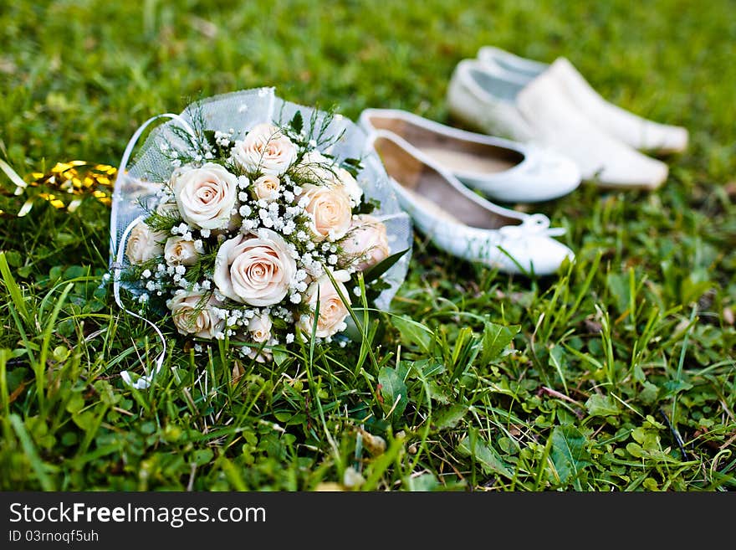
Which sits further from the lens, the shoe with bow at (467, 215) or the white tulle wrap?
shoe with bow
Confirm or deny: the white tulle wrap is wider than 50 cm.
no
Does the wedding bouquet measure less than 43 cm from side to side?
yes
